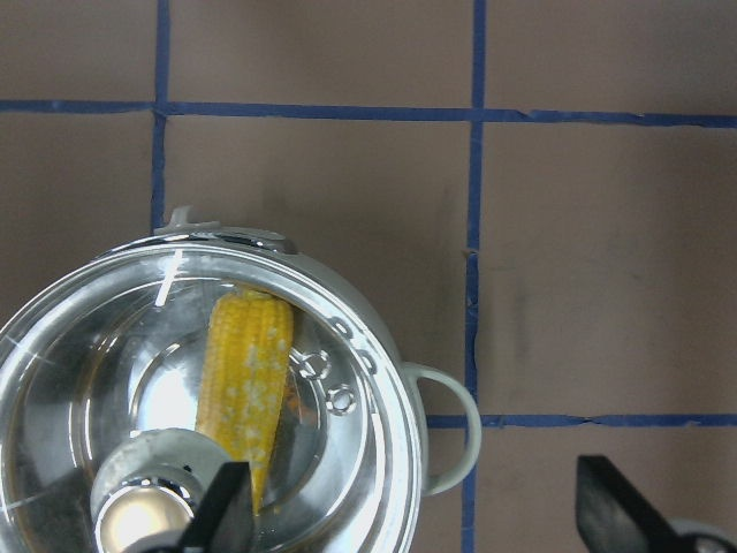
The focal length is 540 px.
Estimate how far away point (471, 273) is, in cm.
41.4
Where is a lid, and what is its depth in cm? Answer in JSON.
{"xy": [100, 356], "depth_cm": 33.7}
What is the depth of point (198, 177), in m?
0.406
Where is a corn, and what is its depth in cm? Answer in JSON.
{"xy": [251, 327], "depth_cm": 31.5}
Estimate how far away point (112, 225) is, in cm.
40.4
